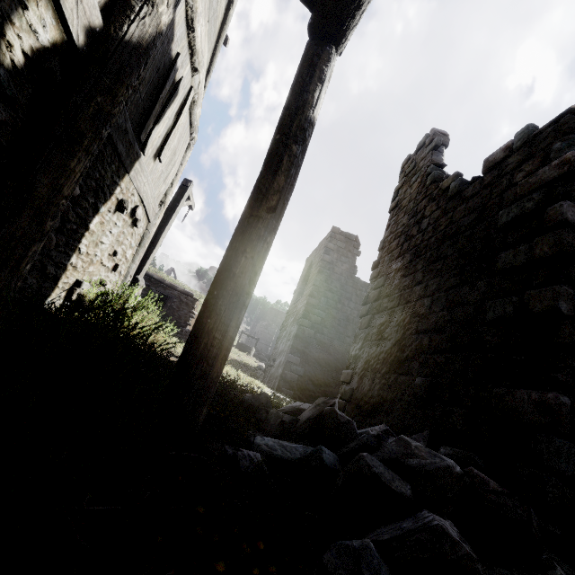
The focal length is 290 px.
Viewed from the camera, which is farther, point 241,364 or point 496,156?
point 241,364

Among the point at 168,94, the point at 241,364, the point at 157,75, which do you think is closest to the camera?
the point at 157,75

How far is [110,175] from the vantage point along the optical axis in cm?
418

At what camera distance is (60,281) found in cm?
409

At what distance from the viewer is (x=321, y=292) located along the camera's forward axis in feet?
54.8

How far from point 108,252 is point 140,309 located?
128cm

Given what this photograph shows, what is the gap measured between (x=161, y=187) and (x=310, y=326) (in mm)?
11169

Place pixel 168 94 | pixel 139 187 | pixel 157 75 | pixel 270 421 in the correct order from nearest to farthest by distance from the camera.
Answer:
pixel 270 421 → pixel 157 75 → pixel 168 94 → pixel 139 187

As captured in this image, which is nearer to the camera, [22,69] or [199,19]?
[22,69]

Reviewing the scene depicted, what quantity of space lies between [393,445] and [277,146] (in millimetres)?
3172

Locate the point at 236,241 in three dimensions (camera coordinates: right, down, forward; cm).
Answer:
(-51, -47, 290)

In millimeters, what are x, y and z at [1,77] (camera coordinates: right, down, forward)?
(-1975, -1448, 1984)

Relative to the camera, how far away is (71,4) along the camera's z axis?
2225mm

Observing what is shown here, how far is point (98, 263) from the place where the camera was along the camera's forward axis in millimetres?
5199

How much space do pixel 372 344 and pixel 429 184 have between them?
4760 mm

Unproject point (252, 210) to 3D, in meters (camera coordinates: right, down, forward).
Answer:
(-0.35, -0.79, 2.95)

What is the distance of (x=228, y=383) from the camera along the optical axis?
552 centimetres

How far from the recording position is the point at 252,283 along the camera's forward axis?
9.59ft

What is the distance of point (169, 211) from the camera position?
29.4 ft

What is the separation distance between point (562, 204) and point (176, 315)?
17.0 m

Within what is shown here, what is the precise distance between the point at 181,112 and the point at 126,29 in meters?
3.12

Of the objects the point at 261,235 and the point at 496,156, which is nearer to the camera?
the point at 261,235

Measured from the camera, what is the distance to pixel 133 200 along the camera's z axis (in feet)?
18.1
